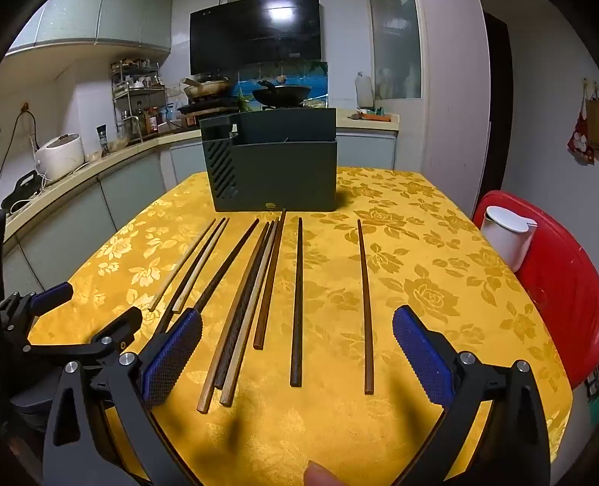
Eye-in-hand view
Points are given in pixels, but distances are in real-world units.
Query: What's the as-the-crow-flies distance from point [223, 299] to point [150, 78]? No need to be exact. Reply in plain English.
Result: Around 171cm.
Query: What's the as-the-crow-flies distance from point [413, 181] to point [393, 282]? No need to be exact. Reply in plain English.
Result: Around 39cm.
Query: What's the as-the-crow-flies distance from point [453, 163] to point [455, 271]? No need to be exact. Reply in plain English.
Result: Around 72cm.
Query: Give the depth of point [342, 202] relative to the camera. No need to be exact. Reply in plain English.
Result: Maybe 40cm.
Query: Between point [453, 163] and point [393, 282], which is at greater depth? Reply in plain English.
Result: Farther: point [453, 163]
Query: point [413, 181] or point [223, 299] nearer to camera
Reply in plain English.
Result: Pretty sure it's point [223, 299].
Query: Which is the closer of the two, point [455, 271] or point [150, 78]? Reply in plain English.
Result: I'd say point [455, 271].
